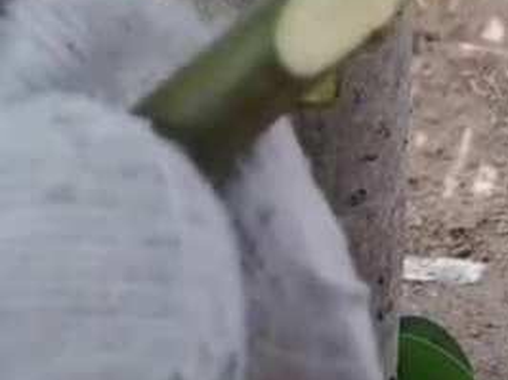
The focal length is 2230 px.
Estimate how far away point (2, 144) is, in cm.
32.9
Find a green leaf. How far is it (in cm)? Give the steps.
Pixel: (434, 337)
Edges: (403, 316), (472, 369)
Apparent size = √((472 − 403)² + (369 − 316)²) = 87 px
Actual size ≈ 2.4 cm
Distance from the camera = focal length × actual size / apparent size = 2230 × 2.4 / 87 = 61.5 cm
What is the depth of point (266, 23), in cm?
34.2
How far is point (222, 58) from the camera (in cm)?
34.2
